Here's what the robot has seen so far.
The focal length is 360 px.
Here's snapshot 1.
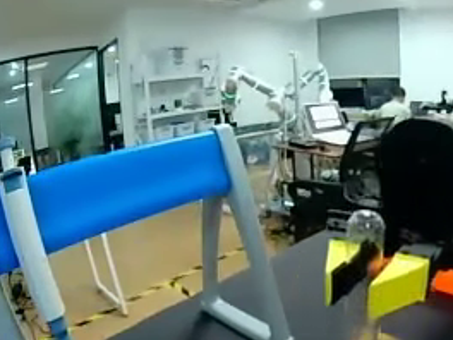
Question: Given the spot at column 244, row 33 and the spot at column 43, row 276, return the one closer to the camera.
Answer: the spot at column 43, row 276

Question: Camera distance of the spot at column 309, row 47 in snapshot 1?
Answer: 6.40 meters

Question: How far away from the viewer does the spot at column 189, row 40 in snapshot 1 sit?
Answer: 5.04 meters

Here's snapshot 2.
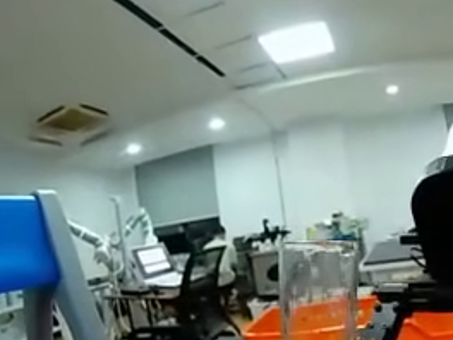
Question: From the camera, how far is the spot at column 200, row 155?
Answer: 6.08 meters

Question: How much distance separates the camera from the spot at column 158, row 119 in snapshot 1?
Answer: 4.76 meters

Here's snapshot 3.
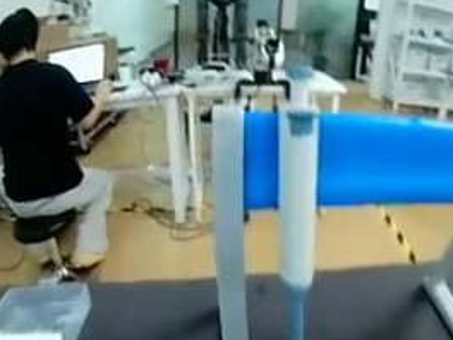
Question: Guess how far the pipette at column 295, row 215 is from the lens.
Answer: 0.23 meters

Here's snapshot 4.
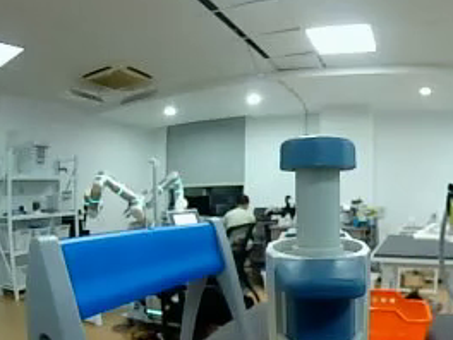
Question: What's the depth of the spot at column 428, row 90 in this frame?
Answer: 4.11 meters

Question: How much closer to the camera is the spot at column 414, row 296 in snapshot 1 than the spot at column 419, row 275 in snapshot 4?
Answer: 3.70 meters

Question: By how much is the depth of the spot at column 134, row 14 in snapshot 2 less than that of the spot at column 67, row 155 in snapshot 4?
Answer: 2.53 meters

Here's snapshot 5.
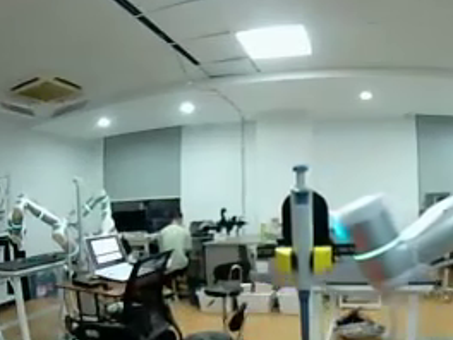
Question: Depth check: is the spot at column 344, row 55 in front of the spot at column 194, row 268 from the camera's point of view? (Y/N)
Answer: Y

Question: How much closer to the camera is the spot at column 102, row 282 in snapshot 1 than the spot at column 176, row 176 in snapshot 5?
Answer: 3.37 meters

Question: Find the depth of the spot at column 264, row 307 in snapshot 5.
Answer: 3.63 meters

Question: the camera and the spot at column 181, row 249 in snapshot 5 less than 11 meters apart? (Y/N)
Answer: Y

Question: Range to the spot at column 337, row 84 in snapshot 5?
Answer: 3.98 meters

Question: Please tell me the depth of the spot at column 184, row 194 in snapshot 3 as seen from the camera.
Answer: 2.07 meters

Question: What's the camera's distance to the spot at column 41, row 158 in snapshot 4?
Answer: 4.46 meters

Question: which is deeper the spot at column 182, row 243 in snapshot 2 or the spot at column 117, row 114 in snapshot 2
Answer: the spot at column 182, row 243 in snapshot 2

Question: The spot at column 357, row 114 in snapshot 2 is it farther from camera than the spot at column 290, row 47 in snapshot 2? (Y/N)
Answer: Y

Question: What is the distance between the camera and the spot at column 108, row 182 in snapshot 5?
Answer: 6.10 meters

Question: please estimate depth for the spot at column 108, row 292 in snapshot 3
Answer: 0.47 meters

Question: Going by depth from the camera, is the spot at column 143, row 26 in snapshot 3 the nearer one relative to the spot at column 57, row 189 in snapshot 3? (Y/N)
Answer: N

